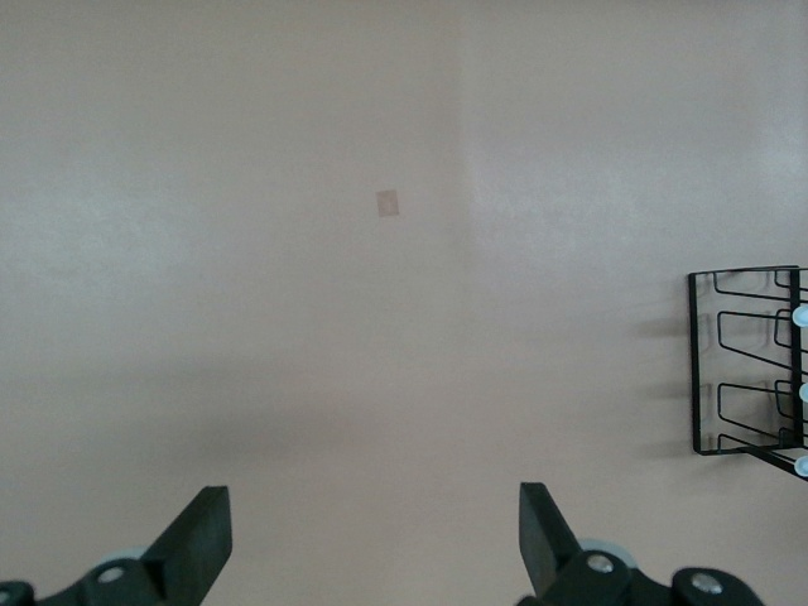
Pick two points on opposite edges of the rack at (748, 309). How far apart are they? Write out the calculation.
Actual size ≈ 22.8 cm
Opposite edges: (748, 268), (748, 453)
Apparent size = 453 - 268 = 185 px
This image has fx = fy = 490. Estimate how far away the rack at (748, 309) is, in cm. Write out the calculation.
Distance from the camera = focal length * actual size / apparent size = 490 * 22.8 / 185 = 60.4 cm
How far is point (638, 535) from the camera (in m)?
0.610
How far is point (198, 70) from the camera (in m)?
0.560
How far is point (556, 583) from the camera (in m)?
0.099
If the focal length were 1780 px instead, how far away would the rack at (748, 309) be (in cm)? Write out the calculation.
Distance from the camera = focal length * actual size / apparent size = 1780 * 22.8 / 185 = 219.4 cm
